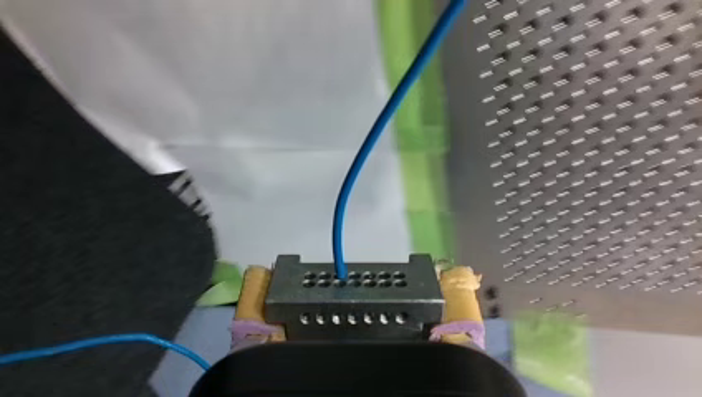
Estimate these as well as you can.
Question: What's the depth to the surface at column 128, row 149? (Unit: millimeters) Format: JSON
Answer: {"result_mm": 567}

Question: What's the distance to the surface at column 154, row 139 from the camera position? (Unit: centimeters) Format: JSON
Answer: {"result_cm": 55}

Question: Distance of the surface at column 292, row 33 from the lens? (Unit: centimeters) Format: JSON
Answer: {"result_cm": 39}

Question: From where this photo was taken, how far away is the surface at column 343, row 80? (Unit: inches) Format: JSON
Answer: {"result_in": 16}

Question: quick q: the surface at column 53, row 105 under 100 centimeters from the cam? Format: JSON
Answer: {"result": true}

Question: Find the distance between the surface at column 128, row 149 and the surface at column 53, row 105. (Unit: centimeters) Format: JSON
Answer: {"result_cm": 8}

